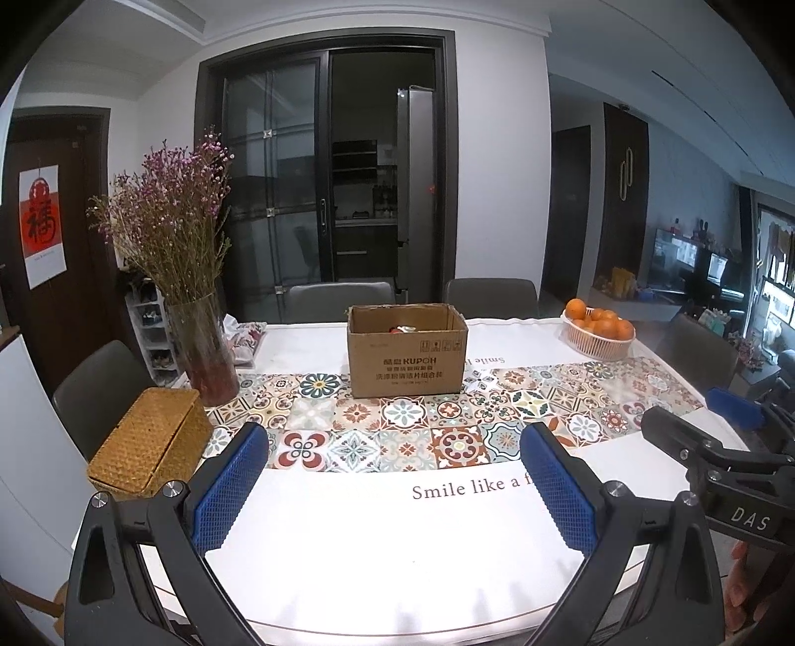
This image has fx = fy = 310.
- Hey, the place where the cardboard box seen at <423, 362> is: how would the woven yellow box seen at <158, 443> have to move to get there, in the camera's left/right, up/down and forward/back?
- 17.1 inches to the right, 4.8 inches up and 9.3 inches forward
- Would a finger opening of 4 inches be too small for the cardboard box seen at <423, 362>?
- Yes
